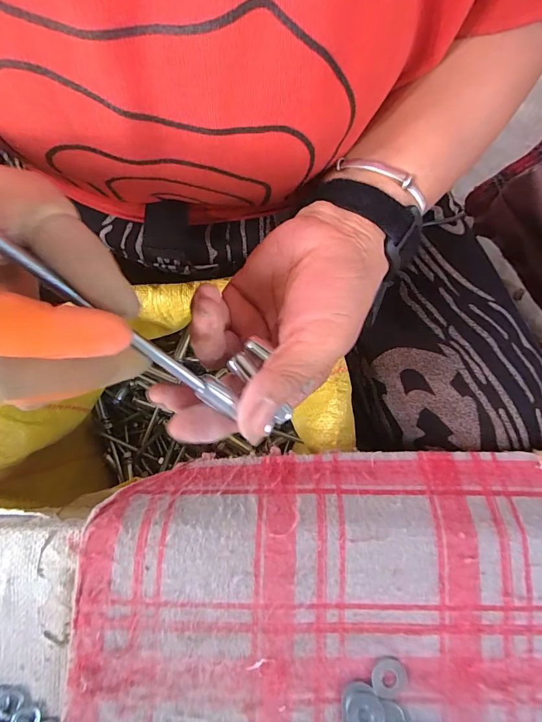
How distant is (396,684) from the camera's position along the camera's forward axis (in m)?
0.195

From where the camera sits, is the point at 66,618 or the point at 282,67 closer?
the point at 282,67

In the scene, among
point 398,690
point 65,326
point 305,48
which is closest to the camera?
point 65,326

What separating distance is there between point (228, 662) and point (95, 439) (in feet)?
1.045

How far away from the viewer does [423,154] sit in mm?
216

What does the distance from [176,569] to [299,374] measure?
0.126 meters

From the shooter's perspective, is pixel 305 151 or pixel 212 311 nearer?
pixel 212 311

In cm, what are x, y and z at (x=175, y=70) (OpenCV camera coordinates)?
(-4.1, -12.5, 16.2)

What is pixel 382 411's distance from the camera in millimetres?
310

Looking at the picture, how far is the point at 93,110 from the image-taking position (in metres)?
0.174

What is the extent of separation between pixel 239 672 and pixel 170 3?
307mm

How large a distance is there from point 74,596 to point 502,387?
291 mm

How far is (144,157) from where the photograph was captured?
19.4cm

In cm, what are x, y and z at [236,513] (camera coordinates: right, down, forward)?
(-2.0, 8.7, 21.6)

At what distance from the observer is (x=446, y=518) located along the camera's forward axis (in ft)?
0.702

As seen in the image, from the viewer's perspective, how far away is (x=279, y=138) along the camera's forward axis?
18.8 cm

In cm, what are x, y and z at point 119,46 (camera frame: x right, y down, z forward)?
(-6.3, -13.0, 15.6)

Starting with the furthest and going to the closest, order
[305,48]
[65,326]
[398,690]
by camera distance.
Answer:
1. [398,690]
2. [305,48]
3. [65,326]

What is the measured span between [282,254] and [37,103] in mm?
133

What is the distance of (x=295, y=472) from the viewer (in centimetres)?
23.4

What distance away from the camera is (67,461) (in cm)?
37.9

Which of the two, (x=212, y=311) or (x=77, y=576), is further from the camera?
(x=77, y=576)

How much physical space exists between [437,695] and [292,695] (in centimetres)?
7.6
